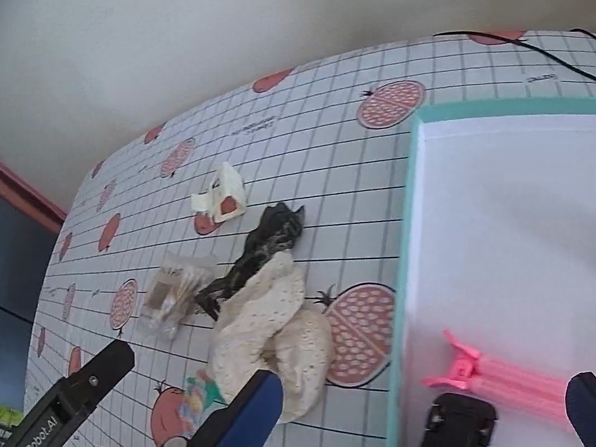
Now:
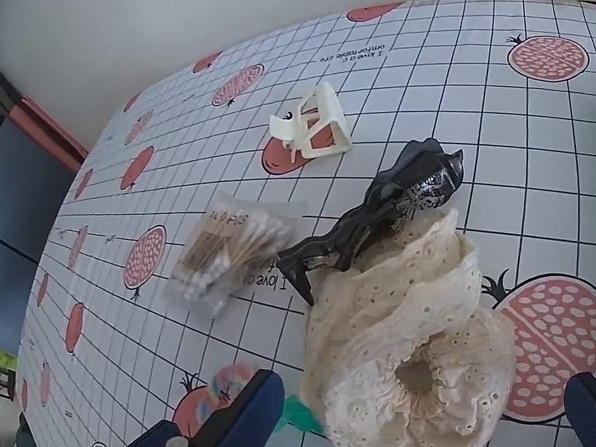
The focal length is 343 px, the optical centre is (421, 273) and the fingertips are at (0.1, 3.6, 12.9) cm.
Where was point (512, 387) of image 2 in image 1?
[332, 362]
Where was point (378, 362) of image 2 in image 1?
[235, 351]
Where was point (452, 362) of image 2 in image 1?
[284, 347]
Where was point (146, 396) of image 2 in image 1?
[133, 405]
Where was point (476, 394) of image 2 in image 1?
[296, 365]
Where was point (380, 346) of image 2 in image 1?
[233, 341]
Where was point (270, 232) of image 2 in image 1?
[197, 278]
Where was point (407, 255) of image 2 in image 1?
[249, 286]
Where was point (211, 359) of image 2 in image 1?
[172, 369]
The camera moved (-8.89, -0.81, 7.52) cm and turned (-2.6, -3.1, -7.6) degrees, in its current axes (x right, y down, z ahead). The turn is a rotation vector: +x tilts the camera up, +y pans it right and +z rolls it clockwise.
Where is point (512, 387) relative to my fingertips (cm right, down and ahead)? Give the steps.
Match in image 1: (332, 362)
Lens distortion: too large to triangulate
Depth ≈ 13.1 cm
Right of the camera ≈ 3.7 cm
Down from the camera ≈ 4.7 cm
Offset = (right, down, depth) − fingertips = (3.7, 4.7, 13.1) − (0.1, 3.6, 12.9) = (3.6, 1.1, 0.2) cm
Between the fingers? maybe
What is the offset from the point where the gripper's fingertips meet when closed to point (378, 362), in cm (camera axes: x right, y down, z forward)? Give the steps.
Match in image 1: (235, 351)
Lens distortion: too large to triangulate
Depth ≈ 11.6 cm
Right of the camera = (x − centre x) × depth / focal length = (378 − 421) × 11.6 / 343 = -1.5 cm
Down from the camera = (y − centre y) × depth / focal length = (362 − 273) × 11.6 / 343 = 3.0 cm
Offset = (right, down, depth) − fingertips = (-1.5, 3.0, 11.6) − (0.1, 3.6, 12.9) = (-1.6, -0.6, -1.3) cm
Between the fingers? yes
